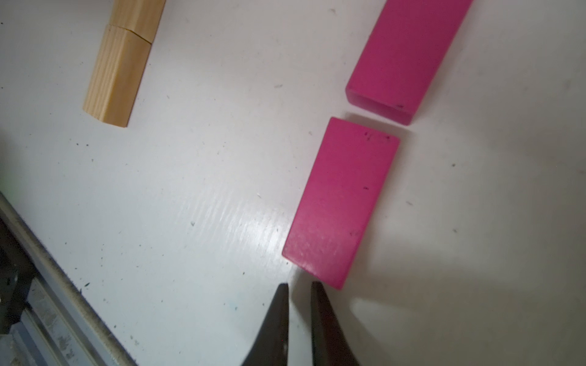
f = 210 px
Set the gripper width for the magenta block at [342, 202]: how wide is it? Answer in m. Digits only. 0.029
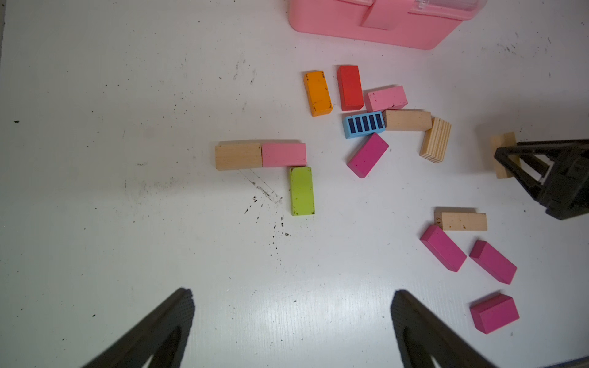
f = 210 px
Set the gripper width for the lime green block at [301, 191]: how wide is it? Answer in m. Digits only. 0.031
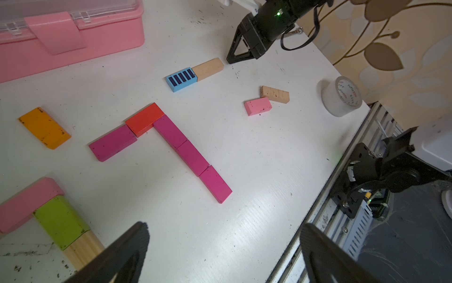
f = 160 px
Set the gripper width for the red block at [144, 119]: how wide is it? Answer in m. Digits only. 0.035
